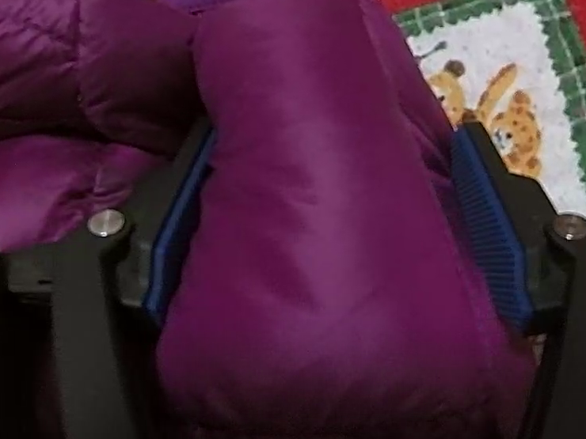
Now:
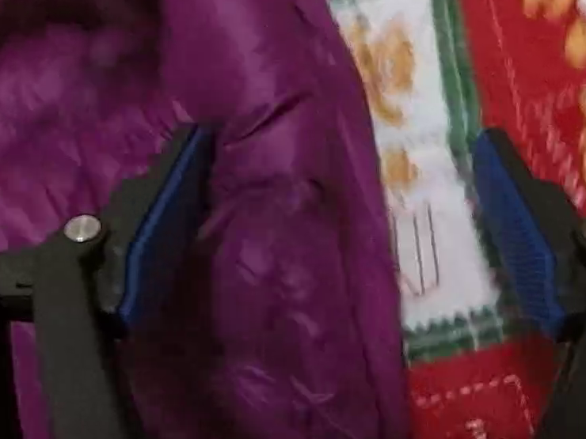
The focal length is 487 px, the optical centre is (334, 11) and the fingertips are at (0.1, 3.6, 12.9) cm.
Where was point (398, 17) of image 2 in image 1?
[505, 60]
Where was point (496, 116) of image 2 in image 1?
out of view
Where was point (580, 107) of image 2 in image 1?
out of view
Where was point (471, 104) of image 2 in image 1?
out of view
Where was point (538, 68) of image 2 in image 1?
out of view
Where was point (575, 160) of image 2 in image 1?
out of view
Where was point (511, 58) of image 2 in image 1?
out of view
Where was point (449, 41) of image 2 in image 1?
[578, 95]
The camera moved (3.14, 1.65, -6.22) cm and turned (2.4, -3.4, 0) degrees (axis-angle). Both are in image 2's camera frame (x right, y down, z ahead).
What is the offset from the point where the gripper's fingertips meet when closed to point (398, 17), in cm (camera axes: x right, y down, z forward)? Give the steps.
Same point in image 1: (505, 60)
Lens distortion: small
Without the rotation = (505, 60) rotated by (-2.4, 3.4, 0) degrees = (539, 82)
Parallax in x = 539 − 398 = 141 px
Pixels from centre = 539 − 334 = 205 px
Depth = (focal length × move right − pixels from centre × move ahead) ÷ parallax = (487 × 3.14 − 205 × (-6.22)) ÷ 141 = (1529.18 − (-1275.1)) ÷ 141 = 2804.28 ÷ 141 = 19.9 cm
Right of the camera = (x − centre x) × depth ÷ focal length = (398 − 334) × 19.9 ÷ 487 = 2.6 cm
Down from the camera = (y − centre y) × depth ÷ focal length = (17 − 11) × 19.9 ÷ 487 = 0.2 cm
From the fingertips = (right, down, depth) − fingertips = (2.6, 0.2, 19.9) − (0.1, 3.6, 12.9) = (2.5, -3.4, 7.0) cm
Is that point where the fingertips would close? no
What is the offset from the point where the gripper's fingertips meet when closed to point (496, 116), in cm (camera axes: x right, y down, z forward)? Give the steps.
Same point in image 1: out of view, so can't triangulate
Depth by eye ≈ 15.3 cm
Right of the camera ≈ 5.4 cm
Down from the camera ≈ 3.5 cm
From the fingertips = (right, down, depth) − fingertips = (5.4, 3.5, 15.3) − (0.1, 3.6, 12.9) = (5.3, -0.1, 2.4) cm
Is that point where the fingertips would close? no
